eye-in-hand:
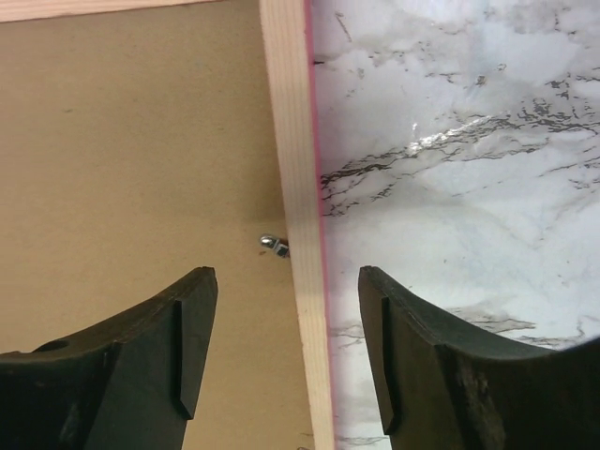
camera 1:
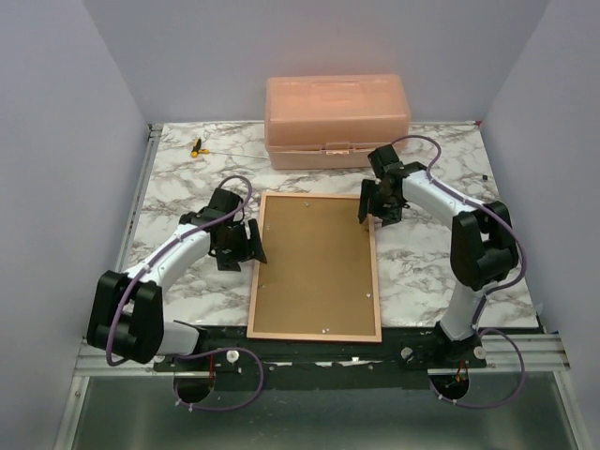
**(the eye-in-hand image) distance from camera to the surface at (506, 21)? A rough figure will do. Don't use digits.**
thirteen centimetres

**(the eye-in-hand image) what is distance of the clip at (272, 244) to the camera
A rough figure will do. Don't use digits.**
eighteen centimetres

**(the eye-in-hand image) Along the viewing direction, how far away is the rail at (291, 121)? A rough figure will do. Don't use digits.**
fifteen centimetres

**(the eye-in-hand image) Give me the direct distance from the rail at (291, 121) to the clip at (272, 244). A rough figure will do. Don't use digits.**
six centimetres

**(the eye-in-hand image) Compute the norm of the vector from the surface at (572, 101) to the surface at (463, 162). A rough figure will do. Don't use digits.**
four centimetres

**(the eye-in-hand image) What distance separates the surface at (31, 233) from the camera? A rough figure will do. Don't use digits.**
twenty centimetres

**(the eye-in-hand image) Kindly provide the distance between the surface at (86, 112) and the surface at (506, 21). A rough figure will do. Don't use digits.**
seventeen centimetres

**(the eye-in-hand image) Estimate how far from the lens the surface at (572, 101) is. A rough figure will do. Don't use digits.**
fourteen centimetres

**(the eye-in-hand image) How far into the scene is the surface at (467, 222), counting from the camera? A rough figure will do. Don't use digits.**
seventeen centimetres

